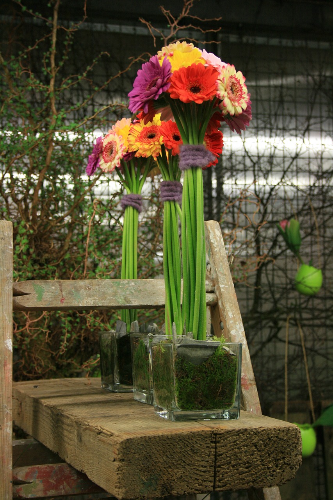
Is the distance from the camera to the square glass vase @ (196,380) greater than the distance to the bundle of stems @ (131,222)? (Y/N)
N.
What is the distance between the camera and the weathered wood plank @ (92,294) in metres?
I'd say 1.65 meters.
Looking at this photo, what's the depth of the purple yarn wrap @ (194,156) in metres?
Maybe 1.49 meters.
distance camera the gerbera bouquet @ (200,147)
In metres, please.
I'd say 1.49 meters.
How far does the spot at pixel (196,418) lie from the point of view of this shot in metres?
1.40 meters, roughly.
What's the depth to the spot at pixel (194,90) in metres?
Its depth is about 1.47 meters.
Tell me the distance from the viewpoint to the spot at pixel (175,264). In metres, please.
Approximately 1.60 meters.
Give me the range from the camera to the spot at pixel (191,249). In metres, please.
Maybe 1.49 meters.
